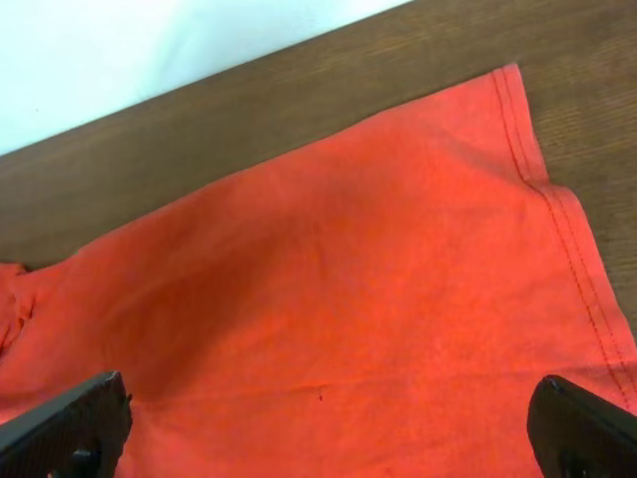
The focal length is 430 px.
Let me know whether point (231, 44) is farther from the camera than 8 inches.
Yes.
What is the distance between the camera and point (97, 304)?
Along the camera's viewing axis, point (97, 304) is 14.0 inches out.
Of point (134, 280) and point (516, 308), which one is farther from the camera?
Comparing point (134, 280) and point (516, 308), the more distant object is point (134, 280).
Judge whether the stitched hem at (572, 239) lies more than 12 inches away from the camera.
No.
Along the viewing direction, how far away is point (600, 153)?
From where the picture was taken, point (600, 153) is about 9.2 inches away.
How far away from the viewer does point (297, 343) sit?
Point (297, 343) sits 10.8 inches from the camera.
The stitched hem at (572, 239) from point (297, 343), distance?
A straight line from the stitched hem at (572, 239) to point (297, 343) would be 6.7 inches long.
